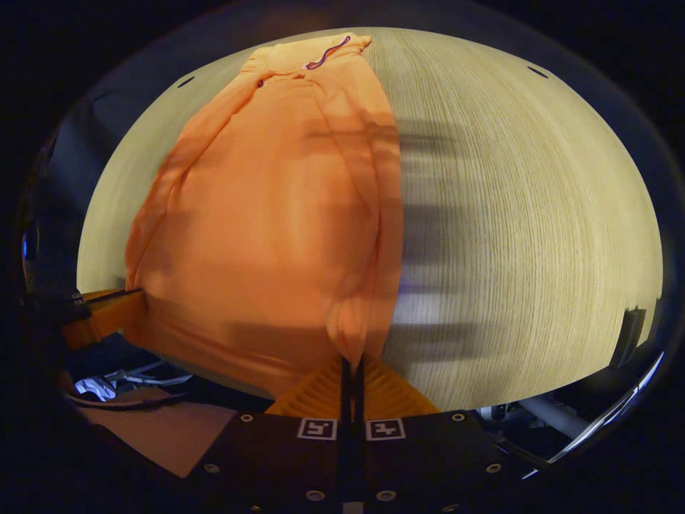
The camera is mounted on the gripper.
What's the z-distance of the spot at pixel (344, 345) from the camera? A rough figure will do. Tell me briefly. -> 127 mm, roughly.
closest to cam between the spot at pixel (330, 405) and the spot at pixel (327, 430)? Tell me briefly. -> The spot at pixel (327, 430), by the look of it.
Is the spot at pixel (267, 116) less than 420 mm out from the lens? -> yes
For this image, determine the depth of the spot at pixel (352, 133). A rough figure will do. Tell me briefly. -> That's 146 mm.
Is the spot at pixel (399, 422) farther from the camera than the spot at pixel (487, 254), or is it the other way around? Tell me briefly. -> Looks like the spot at pixel (487, 254).
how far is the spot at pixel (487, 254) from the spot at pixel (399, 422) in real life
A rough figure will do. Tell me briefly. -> About 121 mm, straight-line.
